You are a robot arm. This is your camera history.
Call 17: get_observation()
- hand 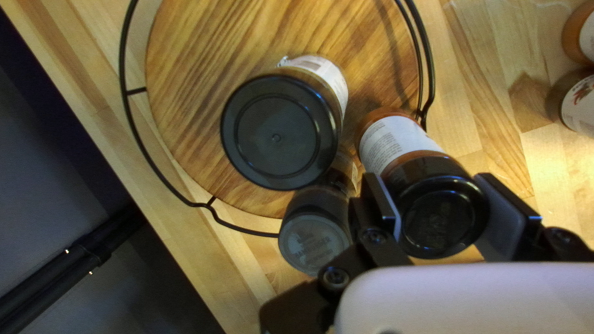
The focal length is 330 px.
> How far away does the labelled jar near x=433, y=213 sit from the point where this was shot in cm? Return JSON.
{"result_cm": 13.9}
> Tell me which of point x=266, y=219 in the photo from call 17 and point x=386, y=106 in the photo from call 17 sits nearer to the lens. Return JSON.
{"result": "point x=386, y=106 in the photo from call 17"}
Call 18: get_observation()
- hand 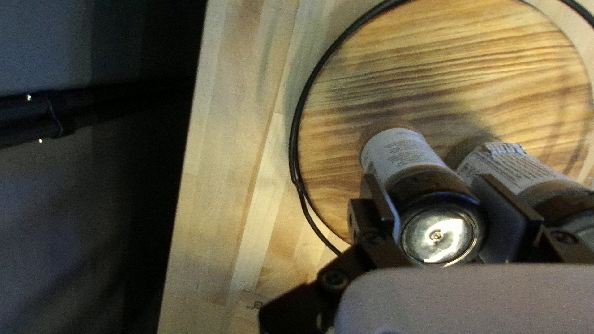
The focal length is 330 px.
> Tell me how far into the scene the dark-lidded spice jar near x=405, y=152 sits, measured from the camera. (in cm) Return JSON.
{"result_cm": 18.2}
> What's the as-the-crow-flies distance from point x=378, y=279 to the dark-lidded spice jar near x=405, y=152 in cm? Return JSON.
{"result_cm": 11.7}
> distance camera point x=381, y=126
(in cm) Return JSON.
{"result_cm": 23.6}
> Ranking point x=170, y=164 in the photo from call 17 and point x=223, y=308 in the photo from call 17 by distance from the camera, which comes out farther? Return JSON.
{"result": "point x=223, y=308 in the photo from call 17"}
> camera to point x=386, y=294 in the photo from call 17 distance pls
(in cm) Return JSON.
{"result_cm": 7.5}
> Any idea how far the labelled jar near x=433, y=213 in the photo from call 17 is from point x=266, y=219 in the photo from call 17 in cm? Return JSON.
{"result_cm": 22.8}
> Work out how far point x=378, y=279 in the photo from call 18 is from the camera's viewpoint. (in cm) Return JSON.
{"result_cm": 7.9}
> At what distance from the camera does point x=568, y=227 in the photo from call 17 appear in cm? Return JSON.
{"result_cm": 29.1}
